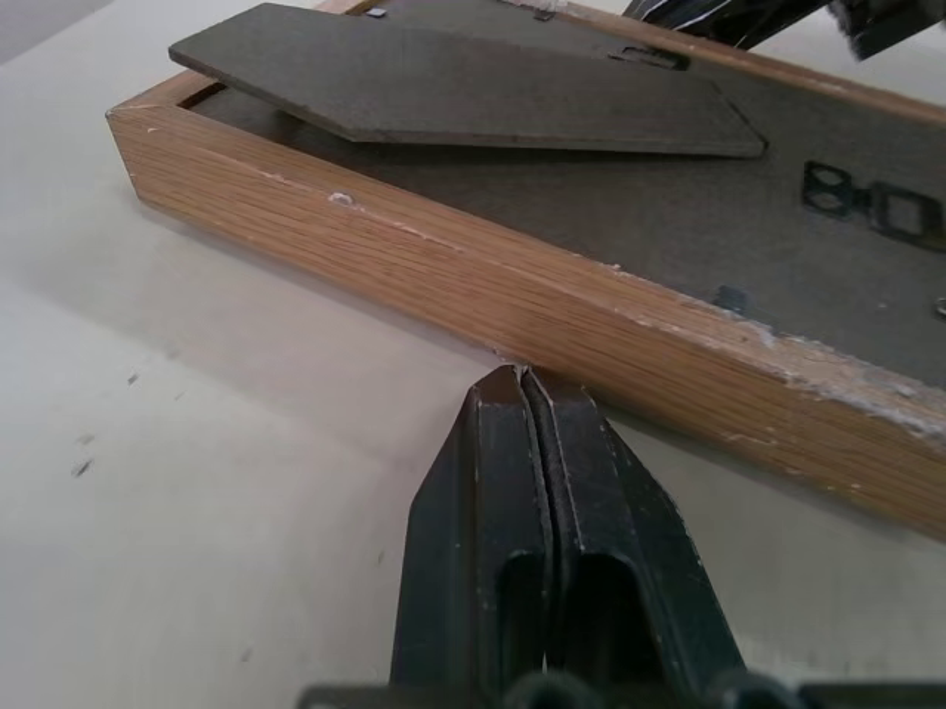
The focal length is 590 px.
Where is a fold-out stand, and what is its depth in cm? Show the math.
Position in the image: (460, 89)
Opposite edges: (171, 46), (763, 150)
Span in the image = √((763 − 171)² + (150 − 46)²) = 601 px
True span ≈ 11.7 cm
Depth = focal length × true span ÷ span in the image = 590 × 11.7 ÷ 601 = 11.5 cm
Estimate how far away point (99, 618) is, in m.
0.08
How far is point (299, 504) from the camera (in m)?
0.09
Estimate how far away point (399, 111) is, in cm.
10.0
